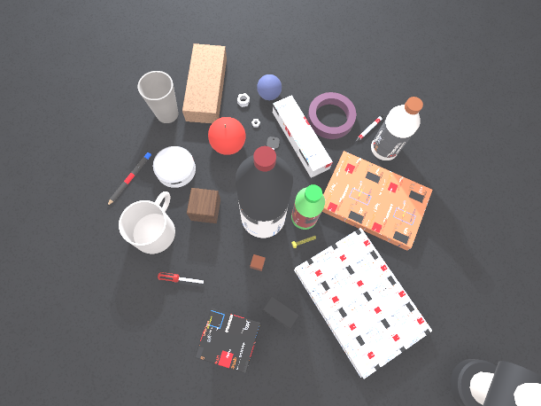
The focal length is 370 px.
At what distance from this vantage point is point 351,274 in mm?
734

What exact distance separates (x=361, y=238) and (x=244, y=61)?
51.1cm

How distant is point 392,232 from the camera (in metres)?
0.764

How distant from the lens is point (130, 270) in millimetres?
748

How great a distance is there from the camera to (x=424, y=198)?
79.1 centimetres

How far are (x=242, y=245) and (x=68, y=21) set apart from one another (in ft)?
2.367

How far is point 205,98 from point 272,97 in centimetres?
14.9

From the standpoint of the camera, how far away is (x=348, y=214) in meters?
0.775

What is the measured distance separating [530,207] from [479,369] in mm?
376

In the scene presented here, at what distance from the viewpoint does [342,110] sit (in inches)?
34.79

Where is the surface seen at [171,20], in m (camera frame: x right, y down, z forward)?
(-0.250, -0.459, 0.956)

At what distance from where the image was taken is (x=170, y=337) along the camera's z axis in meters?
0.709

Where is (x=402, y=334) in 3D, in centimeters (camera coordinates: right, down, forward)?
(24.9, 24.8, 69.9)

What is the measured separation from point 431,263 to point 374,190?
0.190 meters

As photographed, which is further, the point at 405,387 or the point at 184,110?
the point at 184,110

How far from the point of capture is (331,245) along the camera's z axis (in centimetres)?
75.2

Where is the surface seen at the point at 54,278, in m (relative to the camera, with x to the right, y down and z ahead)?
(-0.426, 0.150, 0.740)

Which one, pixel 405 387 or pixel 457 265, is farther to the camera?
pixel 457 265

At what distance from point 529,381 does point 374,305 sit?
0.846ft

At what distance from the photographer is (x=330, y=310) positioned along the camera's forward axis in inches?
27.96
